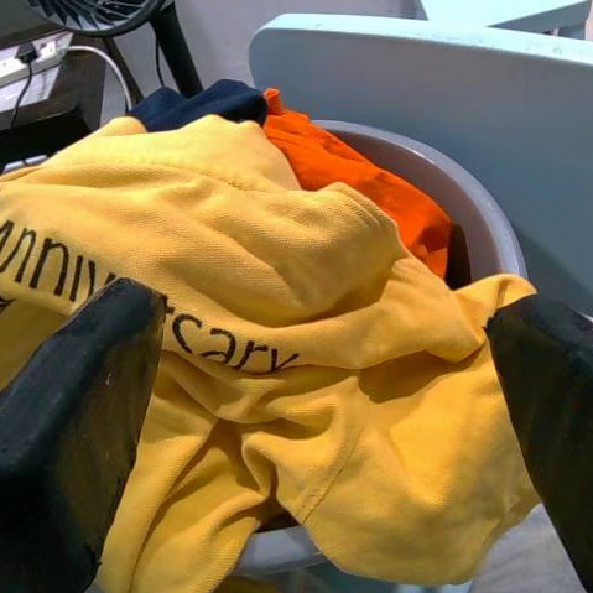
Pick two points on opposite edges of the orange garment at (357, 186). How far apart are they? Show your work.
True size ≈ 15.2 cm
Opposite edges: (265, 121), (447, 249)
Apparent size = √((447 − 265)² + (249 − 121)²) = 223 px
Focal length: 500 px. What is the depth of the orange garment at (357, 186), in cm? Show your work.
Distance = focal length × true size / apparent size = 500 × 15.2 / 223 = 34.1 cm
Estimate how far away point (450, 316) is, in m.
0.237
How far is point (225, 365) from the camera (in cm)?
22.1
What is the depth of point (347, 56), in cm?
37.7
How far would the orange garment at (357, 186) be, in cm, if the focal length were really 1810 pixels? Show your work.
Distance = focal length × true size / apparent size = 1810 × 15.2 / 223 = 123.4 cm
